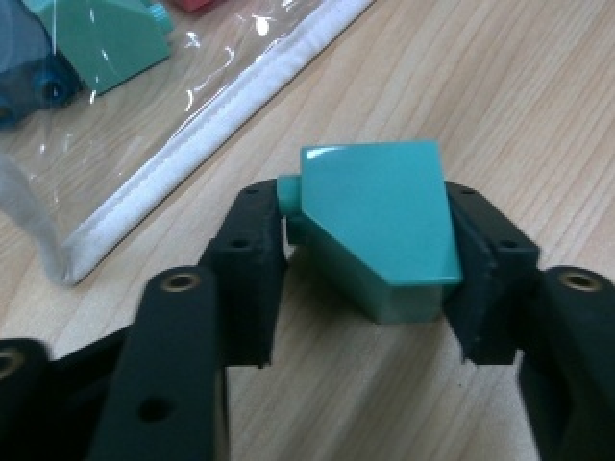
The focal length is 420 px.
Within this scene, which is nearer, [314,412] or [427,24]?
[314,412]

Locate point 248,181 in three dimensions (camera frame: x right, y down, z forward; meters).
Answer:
(-0.017, -0.014, 0.124)

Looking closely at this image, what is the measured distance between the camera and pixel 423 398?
3.75 inches

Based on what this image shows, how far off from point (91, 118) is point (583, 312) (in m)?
0.143

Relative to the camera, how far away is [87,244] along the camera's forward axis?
0.114 meters

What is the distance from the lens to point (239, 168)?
12.6cm

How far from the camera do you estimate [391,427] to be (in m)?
0.093

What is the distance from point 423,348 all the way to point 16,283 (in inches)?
4.26

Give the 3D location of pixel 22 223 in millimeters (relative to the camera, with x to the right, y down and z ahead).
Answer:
(-61, -1, 93)

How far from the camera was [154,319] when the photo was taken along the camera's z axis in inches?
2.48

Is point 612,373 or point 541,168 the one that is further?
point 541,168

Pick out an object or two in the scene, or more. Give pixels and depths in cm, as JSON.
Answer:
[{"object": "teal block", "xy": [375, 225], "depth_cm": 7.8}]

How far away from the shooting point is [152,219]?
0.395 feet

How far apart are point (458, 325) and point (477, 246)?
0.018m

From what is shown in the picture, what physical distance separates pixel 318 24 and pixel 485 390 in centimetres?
12.3

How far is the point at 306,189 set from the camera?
0.270 feet

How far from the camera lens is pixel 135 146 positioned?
0.429ft

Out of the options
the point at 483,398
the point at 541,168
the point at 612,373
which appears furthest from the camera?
the point at 541,168
